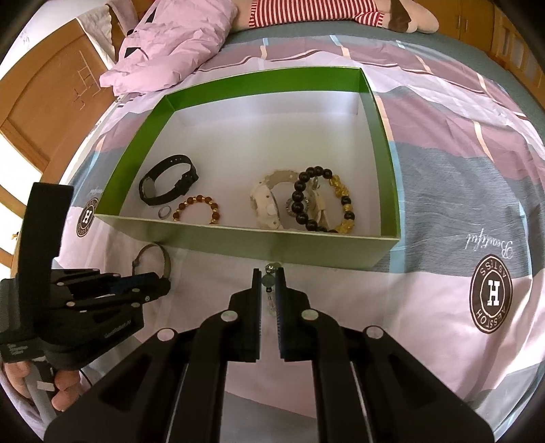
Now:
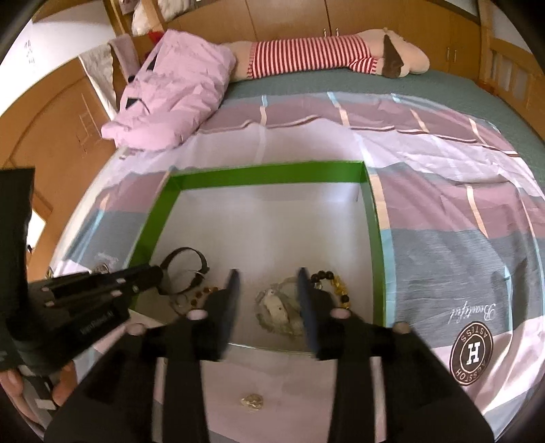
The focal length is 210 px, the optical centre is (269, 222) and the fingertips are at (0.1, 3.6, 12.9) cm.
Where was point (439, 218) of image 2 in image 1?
[446, 143]
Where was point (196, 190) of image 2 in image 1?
[191, 108]
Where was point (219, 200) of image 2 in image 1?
[215, 119]
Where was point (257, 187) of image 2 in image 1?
[253, 99]
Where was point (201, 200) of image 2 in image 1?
[196, 121]
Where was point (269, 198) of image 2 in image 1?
[267, 112]
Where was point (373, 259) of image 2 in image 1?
[377, 163]
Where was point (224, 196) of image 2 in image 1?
[220, 114]
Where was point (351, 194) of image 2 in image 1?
[351, 107]
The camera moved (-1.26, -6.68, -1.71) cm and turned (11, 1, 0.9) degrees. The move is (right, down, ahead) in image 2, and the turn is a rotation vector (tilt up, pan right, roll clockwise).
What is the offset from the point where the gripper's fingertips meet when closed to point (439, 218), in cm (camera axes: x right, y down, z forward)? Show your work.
In image 1: (446, 143)
Lens distortion: too large to triangulate
Depth ≈ 22.5 cm
Right of the camera ≈ 24.0 cm
Down from the camera ≈ -0.4 cm
Offset = (right, down, depth) − fingertips = (24.0, -0.4, 22.5) − (0.1, 3.6, 12.9) = (23.9, -4.0, 9.6) cm
Between the fingers? no
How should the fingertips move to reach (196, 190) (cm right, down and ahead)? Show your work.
In image 1: (191, 108)
Lens distortion: too large to triangulate
Depth ≈ 30.9 cm
Right of the camera ≈ -11.3 cm
Down from the camera ≈ -4.9 cm
Offset = (right, down, depth) − fingertips = (-11.3, -4.9, 30.9) − (0.1, 3.6, 12.9) = (-11.4, -8.5, 18.0) cm
Between the fingers? no
